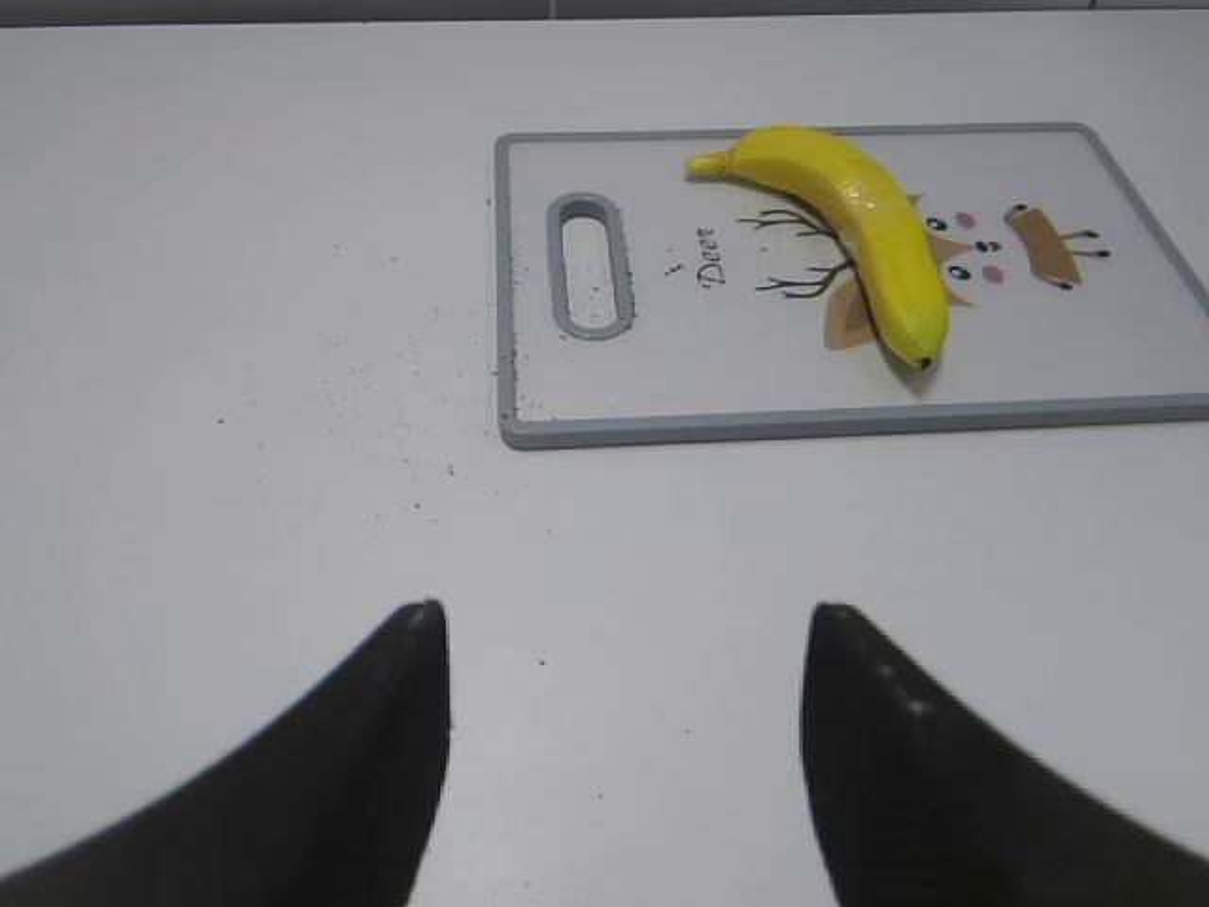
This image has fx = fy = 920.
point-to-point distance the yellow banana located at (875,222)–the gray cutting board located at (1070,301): 0.11 meters
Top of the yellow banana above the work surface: 0.04 meters
